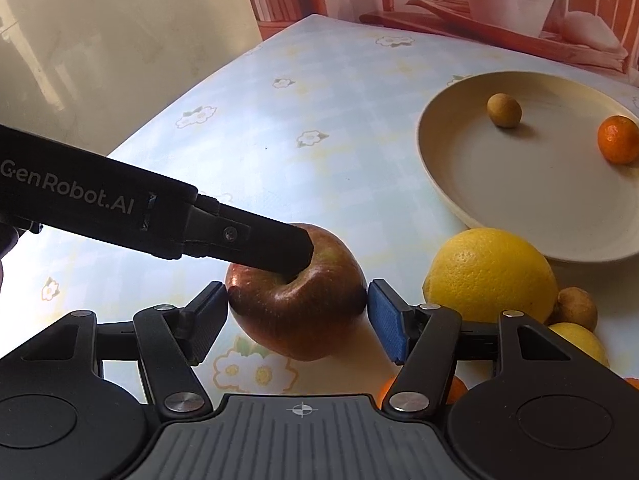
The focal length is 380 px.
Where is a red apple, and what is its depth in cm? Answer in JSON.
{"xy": [305, 315], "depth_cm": 12.1}
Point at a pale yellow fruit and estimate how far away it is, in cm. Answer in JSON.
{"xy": [484, 273], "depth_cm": 14.1}
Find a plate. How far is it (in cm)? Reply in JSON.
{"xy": [538, 181], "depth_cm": 22.2}
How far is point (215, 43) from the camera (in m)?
0.949
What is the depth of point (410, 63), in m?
0.375
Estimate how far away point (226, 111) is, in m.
0.385
